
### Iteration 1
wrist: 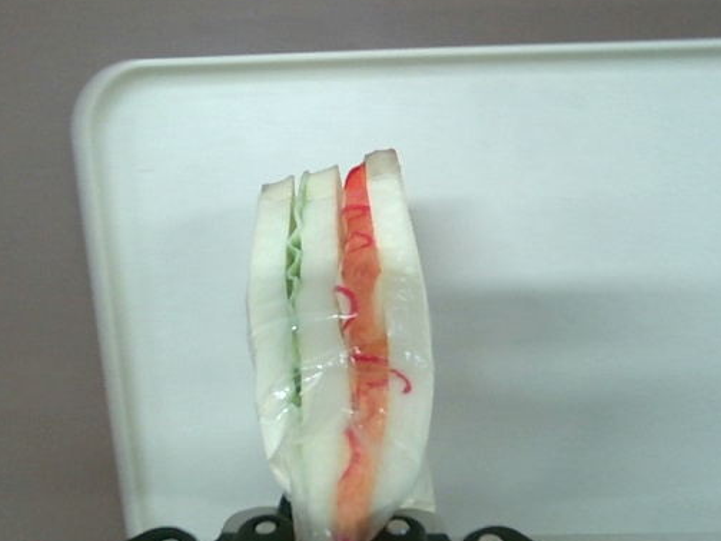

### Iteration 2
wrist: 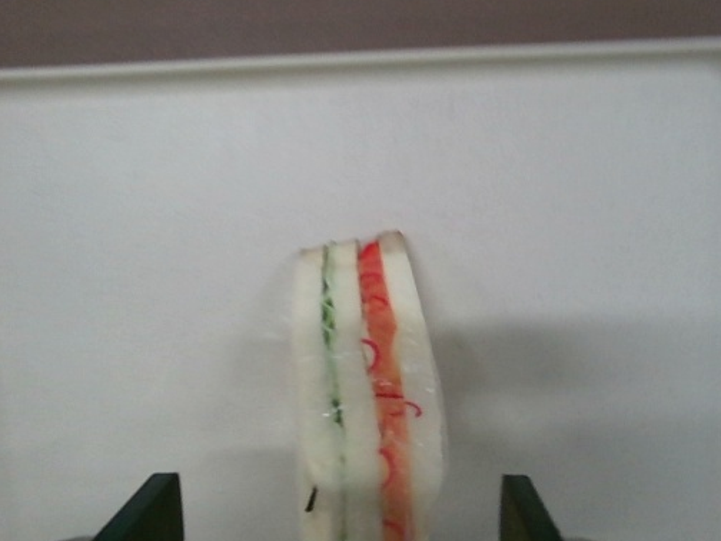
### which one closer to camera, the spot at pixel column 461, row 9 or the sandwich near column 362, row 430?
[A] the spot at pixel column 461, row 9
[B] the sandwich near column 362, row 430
[B] the sandwich near column 362, row 430

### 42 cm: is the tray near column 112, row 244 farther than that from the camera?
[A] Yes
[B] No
[B] No

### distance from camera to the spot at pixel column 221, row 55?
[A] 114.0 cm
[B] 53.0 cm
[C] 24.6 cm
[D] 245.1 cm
[C] 24.6 cm

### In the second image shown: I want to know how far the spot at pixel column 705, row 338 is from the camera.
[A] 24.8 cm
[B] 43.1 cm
[A] 24.8 cm

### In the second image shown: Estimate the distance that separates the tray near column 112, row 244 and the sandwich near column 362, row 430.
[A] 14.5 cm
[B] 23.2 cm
[A] 14.5 cm

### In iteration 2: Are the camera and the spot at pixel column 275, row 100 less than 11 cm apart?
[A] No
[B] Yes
[A] No

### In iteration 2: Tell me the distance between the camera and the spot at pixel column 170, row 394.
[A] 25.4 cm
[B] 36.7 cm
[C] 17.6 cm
[A] 25.4 cm

